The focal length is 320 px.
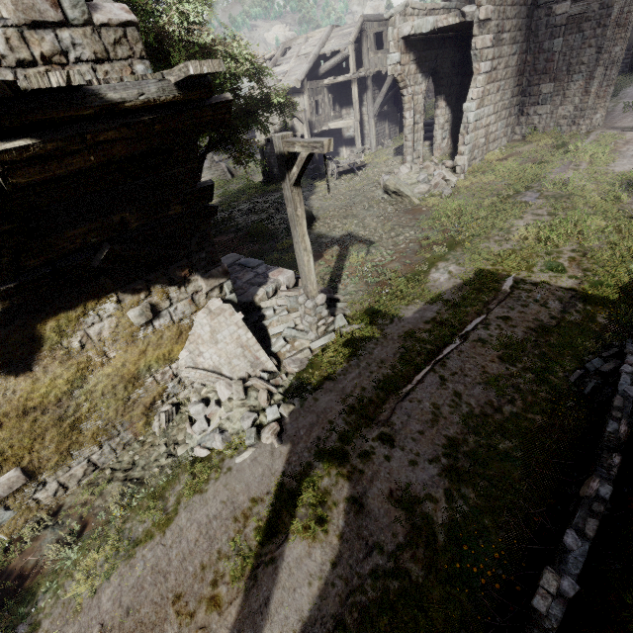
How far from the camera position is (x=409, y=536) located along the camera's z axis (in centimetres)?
452

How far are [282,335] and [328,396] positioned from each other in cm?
217

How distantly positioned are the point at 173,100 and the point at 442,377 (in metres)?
6.48

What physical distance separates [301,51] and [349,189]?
44.7 feet

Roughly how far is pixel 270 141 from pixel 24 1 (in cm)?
2319

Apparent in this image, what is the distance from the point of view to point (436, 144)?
18.3 meters

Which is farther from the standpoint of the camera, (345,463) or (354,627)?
(345,463)

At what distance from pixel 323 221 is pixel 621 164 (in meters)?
11.5

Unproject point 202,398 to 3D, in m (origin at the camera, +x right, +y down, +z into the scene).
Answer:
(-2.71, 1.94, 7.52)

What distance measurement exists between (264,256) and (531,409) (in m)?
10.8

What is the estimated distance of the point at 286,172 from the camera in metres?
6.17

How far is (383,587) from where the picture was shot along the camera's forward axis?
13.6 feet

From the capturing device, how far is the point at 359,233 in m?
12.9

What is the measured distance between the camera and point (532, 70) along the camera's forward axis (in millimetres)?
15281

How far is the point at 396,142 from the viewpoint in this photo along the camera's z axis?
26.1 meters

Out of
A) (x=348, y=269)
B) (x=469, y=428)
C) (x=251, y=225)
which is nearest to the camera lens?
(x=469, y=428)

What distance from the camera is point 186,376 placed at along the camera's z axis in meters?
7.31

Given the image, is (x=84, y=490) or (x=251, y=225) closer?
(x=84, y=490)

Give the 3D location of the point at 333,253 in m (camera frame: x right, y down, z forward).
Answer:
(0.65, -2.37, 11.94)

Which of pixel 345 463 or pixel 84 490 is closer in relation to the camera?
pixel 345 463

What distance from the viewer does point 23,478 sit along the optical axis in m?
5.70

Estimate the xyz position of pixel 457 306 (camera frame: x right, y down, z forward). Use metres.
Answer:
(3.61, -0.27, 8.11)

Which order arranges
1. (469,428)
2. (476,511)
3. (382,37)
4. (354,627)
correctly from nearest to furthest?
(354,627) → (476,511) → (469,428) → (382,37)
